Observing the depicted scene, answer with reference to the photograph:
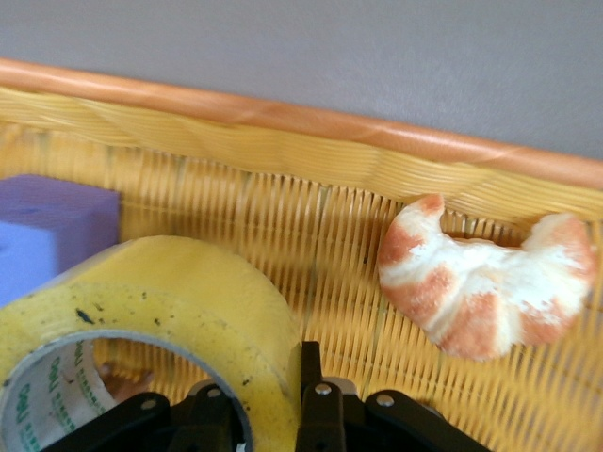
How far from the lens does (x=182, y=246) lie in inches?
5.15

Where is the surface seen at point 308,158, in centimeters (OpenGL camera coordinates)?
(0.2, 3.3, -17.4)

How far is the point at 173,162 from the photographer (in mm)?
215

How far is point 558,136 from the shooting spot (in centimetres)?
19.8

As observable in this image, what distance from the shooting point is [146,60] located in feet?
0.689

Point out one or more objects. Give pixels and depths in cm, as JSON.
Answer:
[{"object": "tape", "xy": [142, 311], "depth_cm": 10.0}]

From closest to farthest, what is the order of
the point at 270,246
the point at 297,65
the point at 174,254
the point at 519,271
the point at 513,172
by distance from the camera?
the point at 174,254 → the point at 513,172 → the point at 519,271 → the point at 297,65 → the point at 270,246

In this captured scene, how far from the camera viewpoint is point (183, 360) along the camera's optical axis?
10.06 inches

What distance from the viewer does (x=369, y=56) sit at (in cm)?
19.8

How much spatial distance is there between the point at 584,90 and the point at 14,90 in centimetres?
27.4

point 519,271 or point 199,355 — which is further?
point 519,271

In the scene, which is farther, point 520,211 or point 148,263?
point 520,211

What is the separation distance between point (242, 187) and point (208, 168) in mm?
23

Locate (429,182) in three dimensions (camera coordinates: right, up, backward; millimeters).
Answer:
(59, 21, -170)

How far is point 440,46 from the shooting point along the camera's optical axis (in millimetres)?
193

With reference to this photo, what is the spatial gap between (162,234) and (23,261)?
7.4 cm

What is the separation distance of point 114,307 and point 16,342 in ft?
0.108

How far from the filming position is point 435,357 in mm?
233
